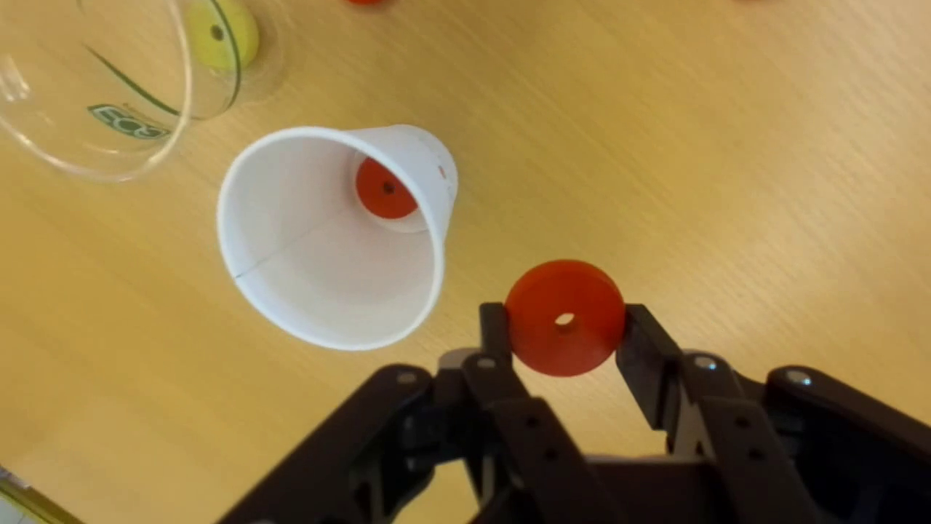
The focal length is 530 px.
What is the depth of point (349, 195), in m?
0.301
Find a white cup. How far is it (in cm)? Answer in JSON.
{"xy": [334, 268], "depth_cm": 25.8}
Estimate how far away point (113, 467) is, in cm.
45.8
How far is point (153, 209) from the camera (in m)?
0.340
